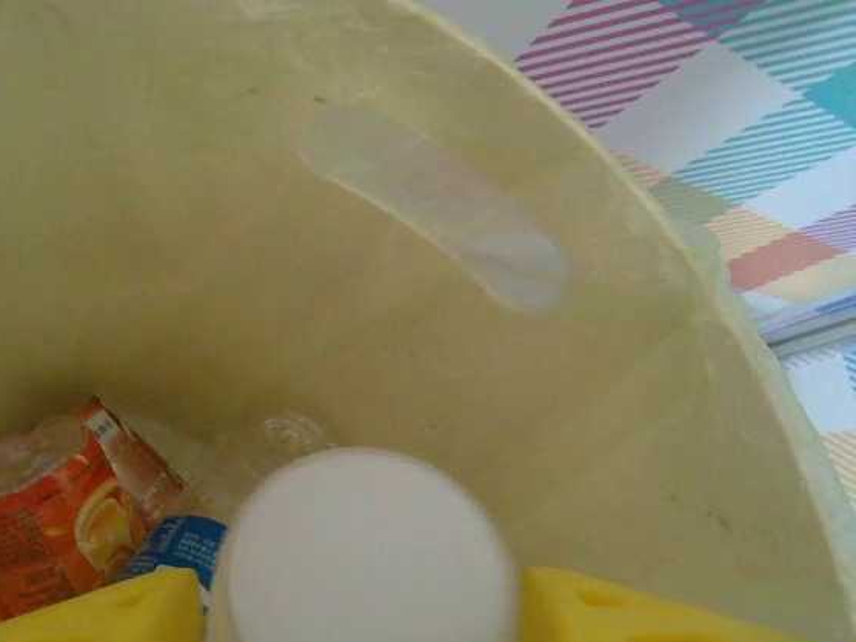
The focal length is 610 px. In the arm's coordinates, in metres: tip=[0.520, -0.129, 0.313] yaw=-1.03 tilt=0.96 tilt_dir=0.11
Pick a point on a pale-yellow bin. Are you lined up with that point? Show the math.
Pale-yellow bin: pixel (179, 231)
Going straight down, the gripper lands at: (359, 600)
Offset right in the image ≈ -0.018 m
Offset up in the image ≈ 0.108 m
Image right, in the arm's axes = (cos(yaw), sin(yaw)) = (cos(-1.03), sin(-1.03)) = (0.515, -0.857)
Image up, in the arm's axes = (-sin(yaw), cos(yaw)) = (0.857, 0.515)
Move = offset right × image right + offset up × image up = -0.018 × (0.515, -0.857) + 0.108 × (0.857, 0.515) = (0.083, 0.071) m
New position = tip + move = (0.520, -0.129) + (0.083, 0.071) = (0.603, -0.058) m
Length of the move = √(0.083² + 0.071²) = 0.109 m
Lined up (within 0.02 m)? 0.109 ≥ 0.02, so no
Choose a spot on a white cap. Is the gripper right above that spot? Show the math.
White cap: pixel (364, 531)
Going straight down, the gripper lands at: (359, 600)
Offset right in the image ≈ -0.009 m
Offset up in the image ≈ 0.008 m
Image right, in the arm's axes = (cos(yaw), sin(yaw)) = (cos(-1.03), sin(-1.03)) = (0.515, -0.857)
Image up, in the arm's axes = (-sin(yaw), cos(yaw)) = (0.857, 0.515)
Move = offset right × image right + offset up × image up = -0.009 × (0.515, -0.857) + 0.008 × (0.857, 0.515) = (0.002, 0.012) m
New position = tip + move = (0.520, -0.129) + (0.002, 0.012) = (0.522, -0.117) m
Length of the move = √(0.002² + 0.012²) = 0.012 m
Lined up (within 0.02 m)? 0.012 < 0.02, so yes
